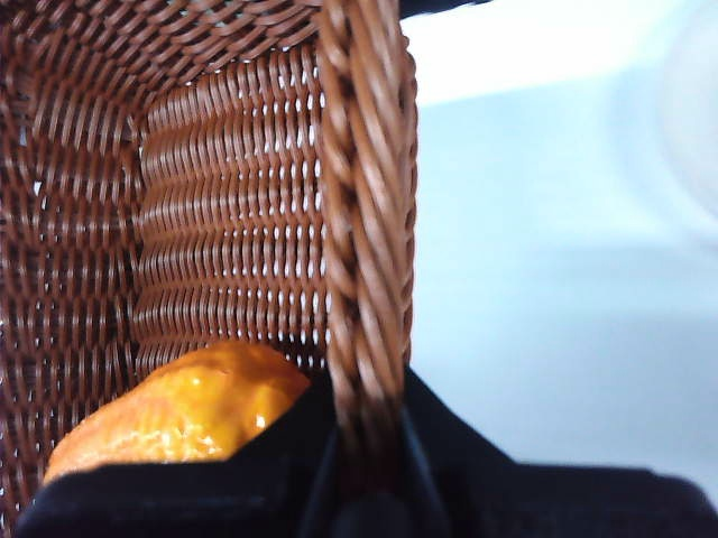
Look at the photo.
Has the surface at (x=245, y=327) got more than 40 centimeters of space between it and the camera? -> no
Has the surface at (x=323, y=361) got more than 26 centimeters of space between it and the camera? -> no
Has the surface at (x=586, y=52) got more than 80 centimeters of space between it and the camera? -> no
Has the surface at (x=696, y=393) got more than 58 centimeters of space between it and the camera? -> no
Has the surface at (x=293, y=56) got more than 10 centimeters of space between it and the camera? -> yes
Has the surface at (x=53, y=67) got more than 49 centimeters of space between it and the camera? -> no
